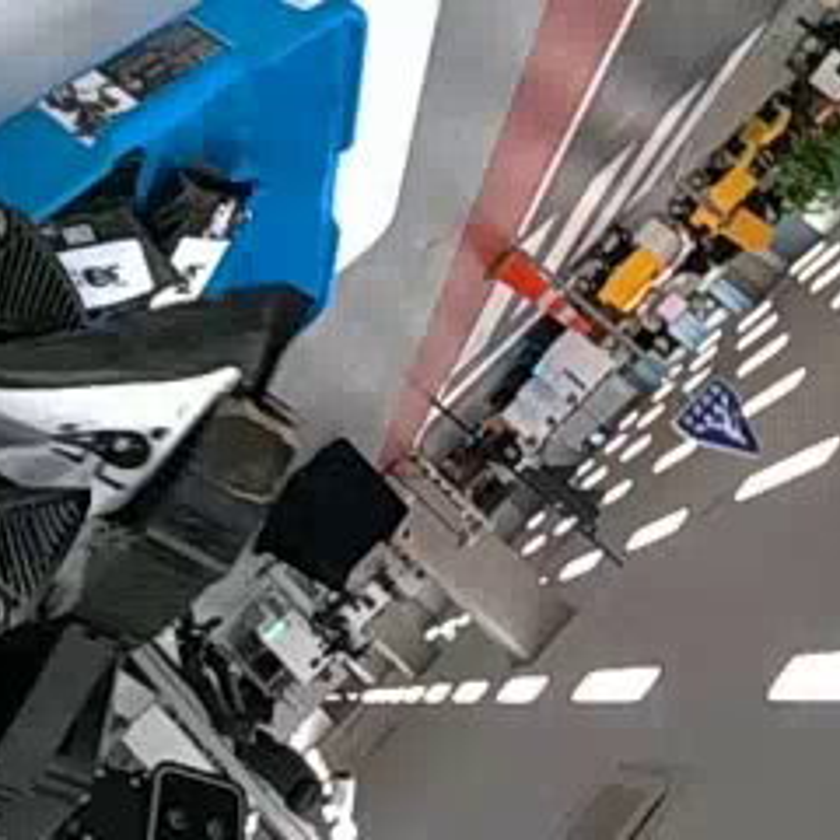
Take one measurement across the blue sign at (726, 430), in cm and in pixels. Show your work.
Real size ≈ 43.7 cm
Edges: (692, 396), (749, 453)
Size in the image = sqrt((749 - 692)^2 + (453 - 396)^2) = 81 px
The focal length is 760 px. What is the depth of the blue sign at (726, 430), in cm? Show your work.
Distance from the camera = focal length * real size / size in the image = 760 * 43.7 / 81 = 410.0 cm
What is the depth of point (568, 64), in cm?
318.2
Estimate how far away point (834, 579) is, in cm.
381.4
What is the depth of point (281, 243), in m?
0.583
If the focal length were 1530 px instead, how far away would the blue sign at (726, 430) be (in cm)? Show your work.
Distance from the camera = focal length * real size / size in the image = 1530 * 43.7 / 81 = 825.4 cm
